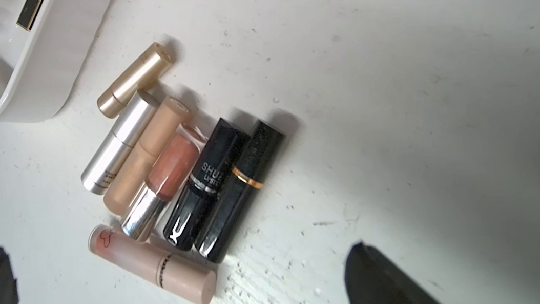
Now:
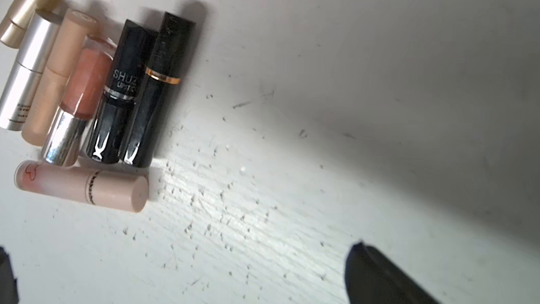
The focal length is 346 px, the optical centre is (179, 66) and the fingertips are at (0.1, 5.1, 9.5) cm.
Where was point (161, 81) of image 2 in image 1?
[246, 183]
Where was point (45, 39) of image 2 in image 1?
[141, 117]
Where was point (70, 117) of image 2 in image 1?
[153, 195]
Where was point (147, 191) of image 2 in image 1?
[215, 286]
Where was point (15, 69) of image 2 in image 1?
[109, 137]
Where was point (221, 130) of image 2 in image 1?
[298, 243]
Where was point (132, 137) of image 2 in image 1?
[211, 230]
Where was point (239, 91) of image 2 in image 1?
[322, 209]
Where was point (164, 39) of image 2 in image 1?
[255, 146]
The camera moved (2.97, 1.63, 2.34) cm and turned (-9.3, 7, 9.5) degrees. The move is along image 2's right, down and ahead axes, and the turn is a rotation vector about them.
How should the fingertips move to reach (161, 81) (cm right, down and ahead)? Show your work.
Match in image 1: (246, 183)
Lens distortion: small
Without the rotation = (246, 183) rotated by (9.3, -7, -9.5) degrees = (214, 113)
Disparity in x = 214 - 161 = 53 px
Pixels from centre = 214 - 179 = 35 px
Depth = (focal length × move right - pixels from centre × move ahead) / disparity = (346 × 2.97 - 35 × 2.34) / 53 = (1027.62 - 81.9) / 53 = 945.72 / 53 = 17.8 cm
Right of the camera = (x - centre x) × depth / focal length = (161 - 179) × 17.8 / 346 = -0.9 cm
Down from the camera = (y - centre y) × depth / focal length = (81 - 66) × 17.8 / 346 = 0.8 cm
Offset = (right, down, depth) - fingertips = (-0.9, 0.8, 17.8) - (0.1, 5.1, 9.5) = (-1.0, -4.3, 8.3) cm
Between the fingers? no
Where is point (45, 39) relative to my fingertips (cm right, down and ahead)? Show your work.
Match in image 1: (141, 117)
Lens distortion: small
Without the rotation = (141, 117) rotated by (9.3, -7, -9.5) degrees = (103, 70)
Disparity in x = 103 - 45 = 58 px
Pixels from centre = 103 - 179 = -76 px
Depth = (focal length × move right - pixels from centre × move ahead) / disparity = (346 × 2.97 - (-76) × 2.34) / 58 = (1027.62 - (-177.84)) / 58 = 1205.46 / 58 = 20.8 cm
Right of the camera = (x - centre x) × depth / focal length = (45 - 179) × 20.8 / 346 = -8.1 cm
Down from the camera = (y - centre y) × depth / focal length = (39 - 66) × 20.8 / 346 = -1.6 cm
Offset = (right, down, depth) - fingertips = (-8.1, -1.6, 20.8) - (0.1, 5.1, 9.5) = (-8.2, -6.7, 11.3) cm
Between the fingers? no
